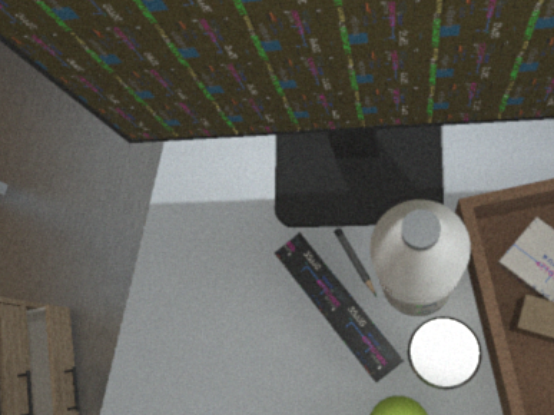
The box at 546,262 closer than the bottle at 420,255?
nope

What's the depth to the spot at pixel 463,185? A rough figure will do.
about 78 centimetres

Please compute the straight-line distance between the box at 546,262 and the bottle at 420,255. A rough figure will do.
about 30 centimetres

